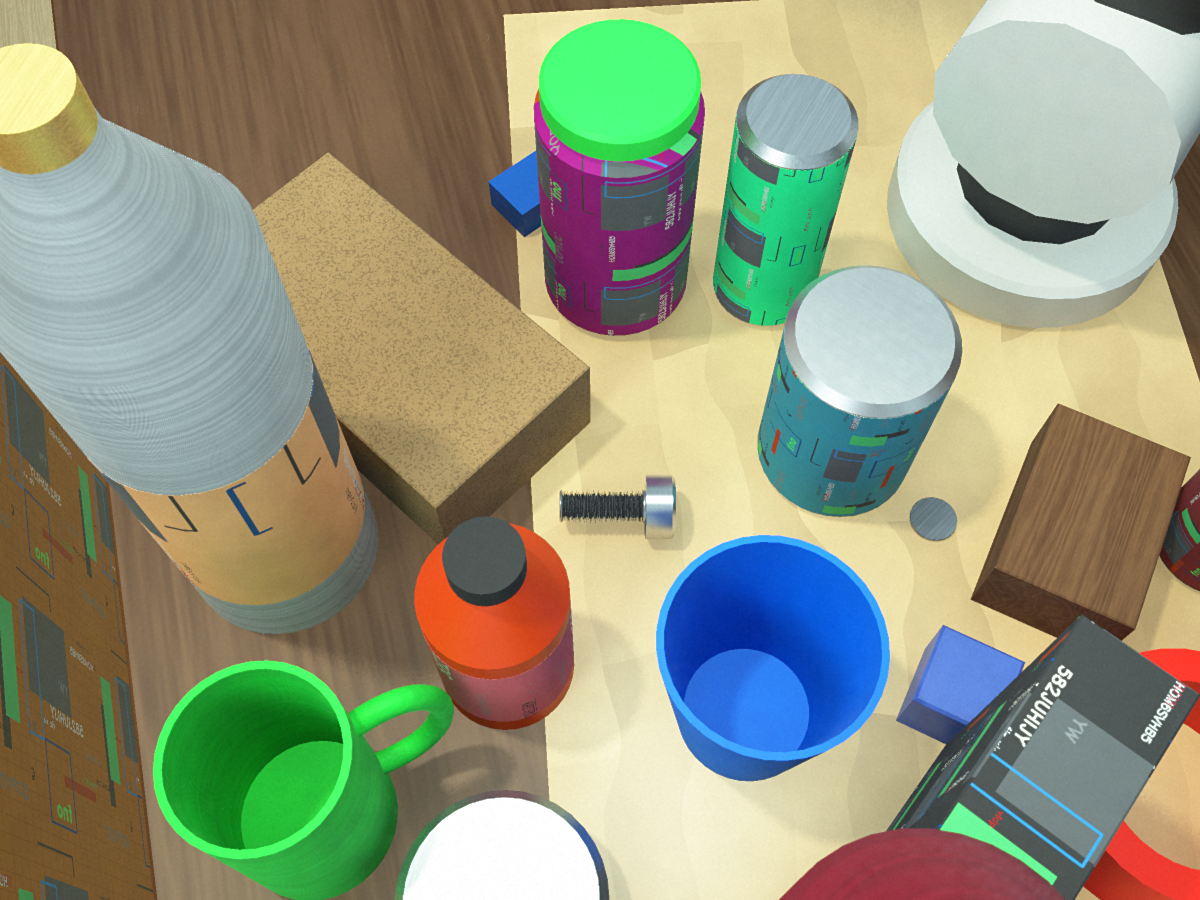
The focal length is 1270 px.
- what depth is the mug seen at column 282, row 772 at
[A] 171 in
[B] 43 in
[C] 22 in
[D] 86 in
- [C]
- Using depth, how far is the bottle seen at column 498, row 622 from the box seen at column 419, row 353?
[A] 4 in
[B] 6 in
[C] 12 in
- [B]
- Which is farther out, the spot at column 935, row 639 or the bottle seen at column 498, row 622?
[A] the bottle seen at column 498, row 622
[B] the spot at column 935, row 639
- [B]
- What is the distance between the camera and the jar seen at column 618, row 173?
[A] 41 in
[B] 21 in
[C] 78 in
- [B]
- Looking at this photo, what's the depth of the box seen at column 419, row 353?
[A] 23 in
[B] 44 in
- [A]
- Find the distance between the spot at column 791, row 754 and the camera.
[A] 9 in
[B] 18 in
- [B]
